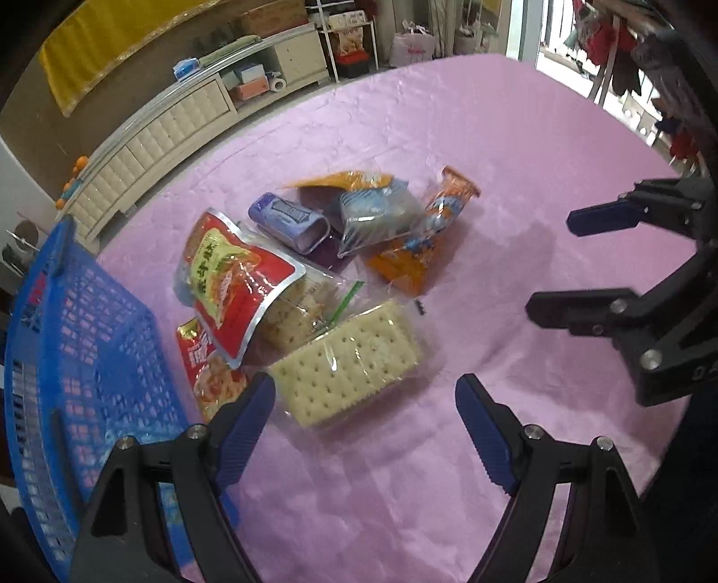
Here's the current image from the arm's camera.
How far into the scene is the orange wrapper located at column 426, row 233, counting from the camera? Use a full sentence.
The distance between the lens and the orange wrapper located at column 426, row 233 is 163 millimetres.
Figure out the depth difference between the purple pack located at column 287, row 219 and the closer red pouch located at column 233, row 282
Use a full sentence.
Relative to the red pouch located at column 233, row 282, the purple pack located at column 287, row 219 is further back by 22 millimetres.
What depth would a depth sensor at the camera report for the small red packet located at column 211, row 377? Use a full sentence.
The camera sees the small red packet located at column 211, row 377 at a depth of 147 millimetres.
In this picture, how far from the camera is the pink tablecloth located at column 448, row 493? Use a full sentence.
From where the picture was taken, the pink tablecloth located at column 448, row 493 is about 108 millimetres away.
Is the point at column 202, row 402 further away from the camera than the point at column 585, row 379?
Yep.
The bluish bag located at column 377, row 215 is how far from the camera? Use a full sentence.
The scene depth at the bluish bag located at column 377, row 215 is 150 millimetres.
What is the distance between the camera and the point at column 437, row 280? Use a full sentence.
In camera coordinates, the point at column 437, row 280 has a depth of 159 millimetres.
